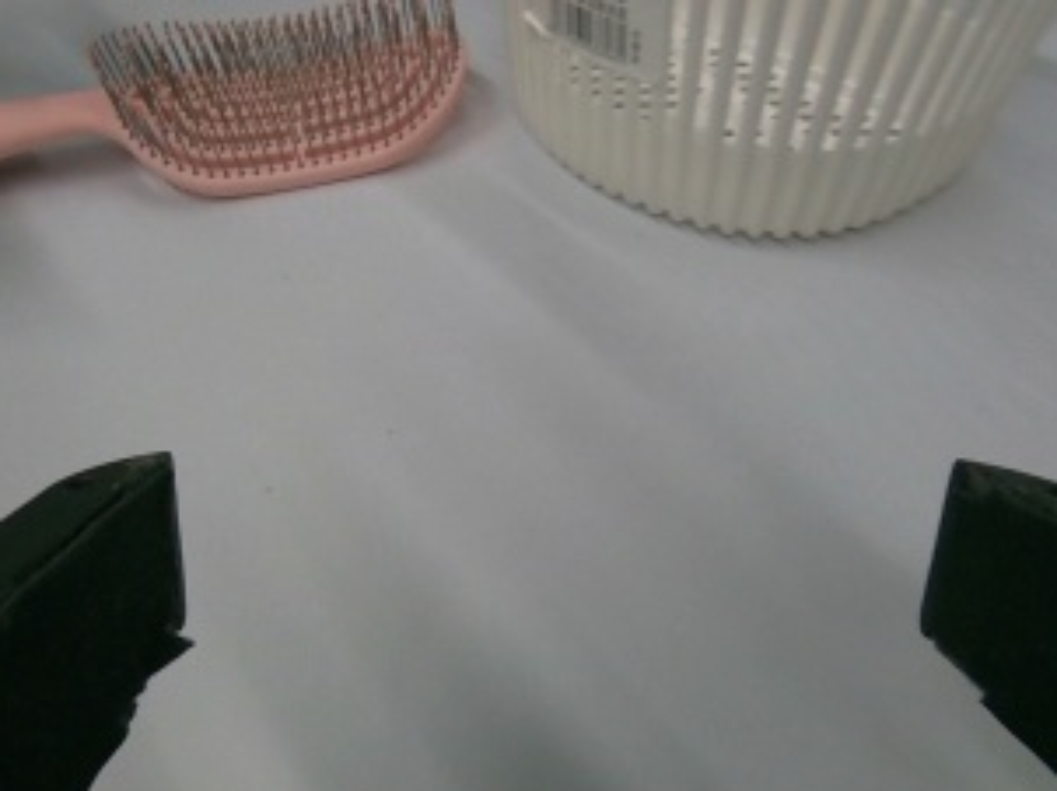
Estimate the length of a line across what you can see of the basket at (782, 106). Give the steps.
True size ≈ 12.9 cm
Opposite edges: (523, 119), (992, 119)
Size in the image = 992 - 523 = 469 px
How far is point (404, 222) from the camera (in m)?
0.236
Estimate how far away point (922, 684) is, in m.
0.143
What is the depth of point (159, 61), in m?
0.275
